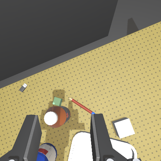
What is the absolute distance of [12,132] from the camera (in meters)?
0.506

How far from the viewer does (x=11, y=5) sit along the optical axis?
640mm

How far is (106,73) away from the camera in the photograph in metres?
0.525

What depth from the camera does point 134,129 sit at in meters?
0.490

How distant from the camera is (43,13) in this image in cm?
76.8

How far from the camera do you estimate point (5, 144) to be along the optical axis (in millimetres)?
500

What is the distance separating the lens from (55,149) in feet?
1.569

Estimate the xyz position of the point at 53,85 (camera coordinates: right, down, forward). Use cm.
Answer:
(-9.4, 1.9, 52.6)

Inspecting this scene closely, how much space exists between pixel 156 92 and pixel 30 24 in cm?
68.7

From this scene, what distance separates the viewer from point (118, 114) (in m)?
0.500

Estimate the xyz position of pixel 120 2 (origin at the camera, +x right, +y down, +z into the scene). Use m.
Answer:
(0.373, -0.733, 1.448)

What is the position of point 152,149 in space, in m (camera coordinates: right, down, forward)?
(0.220, 0.212, 0.478)

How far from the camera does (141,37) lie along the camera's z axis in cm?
54.1

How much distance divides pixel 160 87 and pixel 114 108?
0.166 meters
